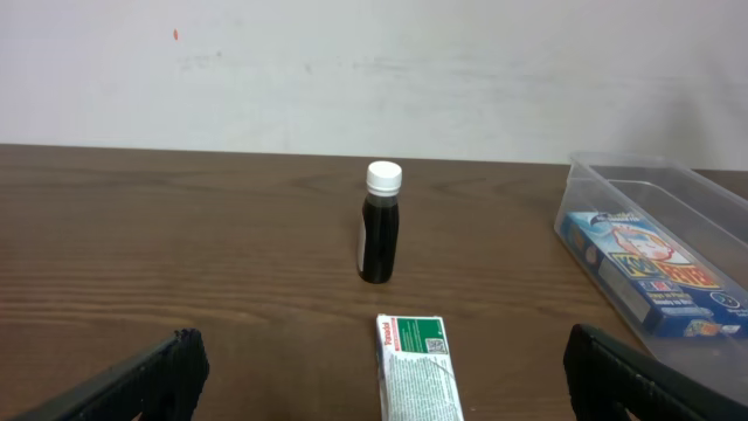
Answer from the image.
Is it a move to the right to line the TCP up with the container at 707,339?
Yes
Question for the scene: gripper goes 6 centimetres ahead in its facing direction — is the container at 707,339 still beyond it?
Yes
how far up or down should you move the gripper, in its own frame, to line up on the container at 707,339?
Down by 12.6 centimetres
